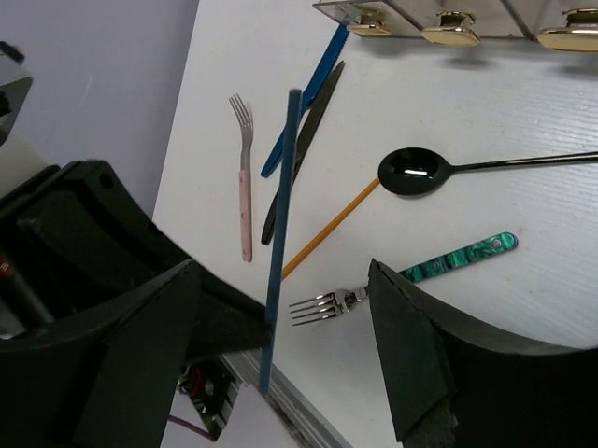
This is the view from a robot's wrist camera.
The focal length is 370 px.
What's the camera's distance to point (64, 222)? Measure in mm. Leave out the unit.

145

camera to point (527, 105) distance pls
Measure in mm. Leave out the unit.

245

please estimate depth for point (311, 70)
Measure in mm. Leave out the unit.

401

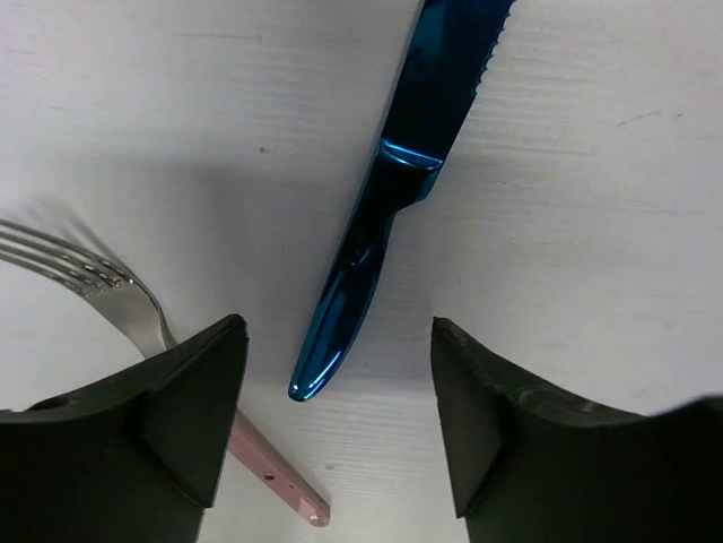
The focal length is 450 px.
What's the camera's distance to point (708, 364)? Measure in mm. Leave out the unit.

165

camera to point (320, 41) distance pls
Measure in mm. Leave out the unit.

108

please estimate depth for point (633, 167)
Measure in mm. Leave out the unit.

123

